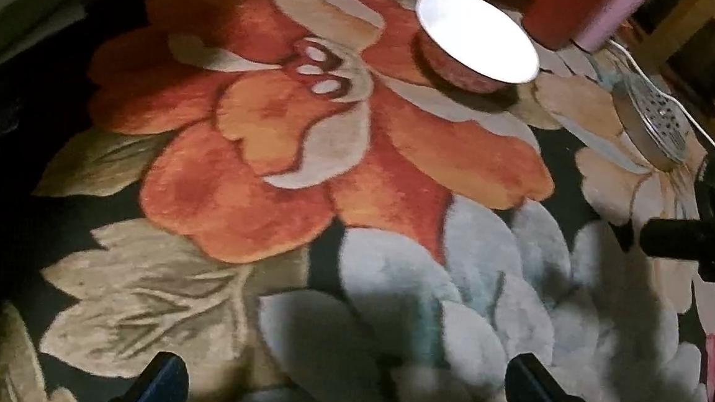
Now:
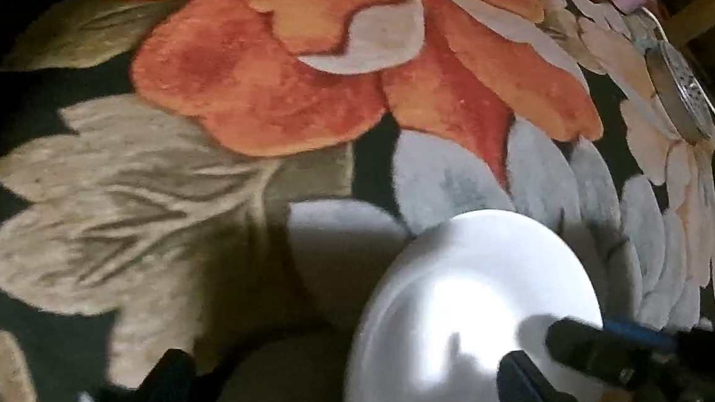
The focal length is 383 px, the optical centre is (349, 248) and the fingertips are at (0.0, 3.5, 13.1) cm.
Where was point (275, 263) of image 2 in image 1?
[252, 340]
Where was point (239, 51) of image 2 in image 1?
[218, 178]
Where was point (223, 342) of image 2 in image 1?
[218, 396]
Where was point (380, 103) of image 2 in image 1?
[329, 209]
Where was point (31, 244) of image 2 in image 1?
[81, 329]
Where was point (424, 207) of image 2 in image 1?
[367, 290]
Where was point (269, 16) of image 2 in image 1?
[239, 143]
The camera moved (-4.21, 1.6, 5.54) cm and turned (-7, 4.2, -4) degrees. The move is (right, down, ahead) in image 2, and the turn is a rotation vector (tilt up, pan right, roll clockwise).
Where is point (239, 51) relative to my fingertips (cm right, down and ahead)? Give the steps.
In image 1: (218, 178)
Lens distortion: too large to triangulate
Depth by eye ≈ 15.8 cm
Right of the camera ≈ -5.2 cm
Down from the camera ≈ -9.2 cm
From the fingertips = (right, down, depth) - fingertips = (-5.2, -9.2, 15.8) - (0.0, 3.5, 13.1) = (-5.2, -12.7, 2.7) cm
Is that point where the fingertips would close? no
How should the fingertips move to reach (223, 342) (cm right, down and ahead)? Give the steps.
In image 1: (218, 396)
Lens distortion: too large to triangulate
Depth by eye ≈ 13.5 cm
Right of the camera ≈ -4.7 cm
Down from the camera ≈ 3.5 cm
From the fingertips = (right, down, depth) - fingertips = (-4.7, 3.5, 13.5) - (0.0, 3.5, 13.1) = (-4.7, 0.0, 0.4) cm
Is that point where the fingertips would close? maybe
